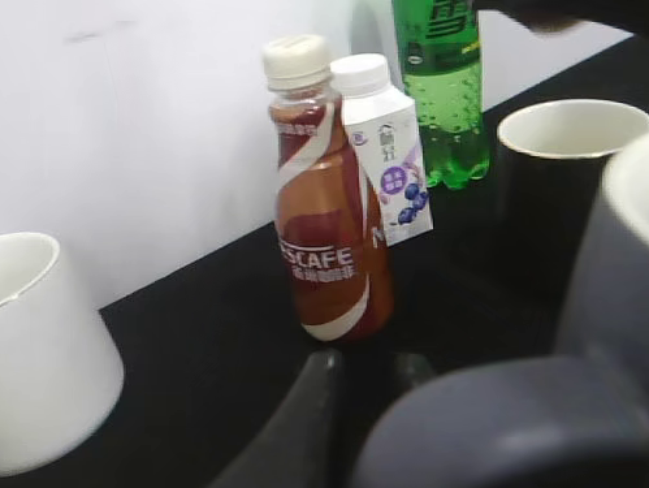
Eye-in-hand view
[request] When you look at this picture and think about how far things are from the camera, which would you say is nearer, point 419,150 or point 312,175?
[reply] Point 312,175.
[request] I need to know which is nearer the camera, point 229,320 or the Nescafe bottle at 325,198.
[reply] The Nescafe bottle at 325,198.
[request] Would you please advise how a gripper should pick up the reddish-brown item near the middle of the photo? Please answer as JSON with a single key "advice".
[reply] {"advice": "Grip it gently around the body, keep it upright, and avoid squeezing hard or knocking the item behind it."}
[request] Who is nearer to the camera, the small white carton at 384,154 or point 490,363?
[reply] Point 490,363.
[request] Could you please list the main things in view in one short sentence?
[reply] There is a Nescafe bottle, a white carton with blueberries pictured on it, a green bottle, a white cup, a dark cup with a pale rim, and a large grey object in the foreground.
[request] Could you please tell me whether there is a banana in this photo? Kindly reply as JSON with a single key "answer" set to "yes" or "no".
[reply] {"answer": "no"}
